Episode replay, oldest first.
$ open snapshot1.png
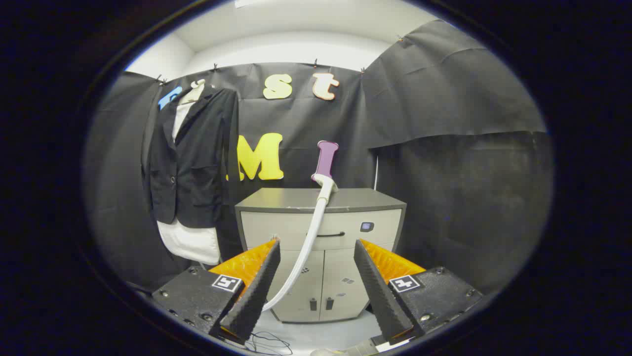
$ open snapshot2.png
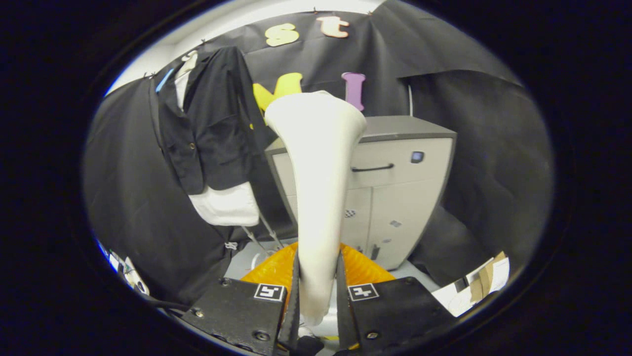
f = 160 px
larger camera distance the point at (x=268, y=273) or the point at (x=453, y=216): point at (x=453, y=216)
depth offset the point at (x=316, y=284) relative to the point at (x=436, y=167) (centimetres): -20.0
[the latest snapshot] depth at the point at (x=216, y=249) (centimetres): 76.8
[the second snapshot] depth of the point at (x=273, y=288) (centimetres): 6.1
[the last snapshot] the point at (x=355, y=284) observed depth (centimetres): 7.3
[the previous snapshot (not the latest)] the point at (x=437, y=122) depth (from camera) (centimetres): 42.7
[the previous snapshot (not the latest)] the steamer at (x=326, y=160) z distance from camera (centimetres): 102.6
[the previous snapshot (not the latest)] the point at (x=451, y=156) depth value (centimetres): 43.6
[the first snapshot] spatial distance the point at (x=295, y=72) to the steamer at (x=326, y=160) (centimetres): 82.3
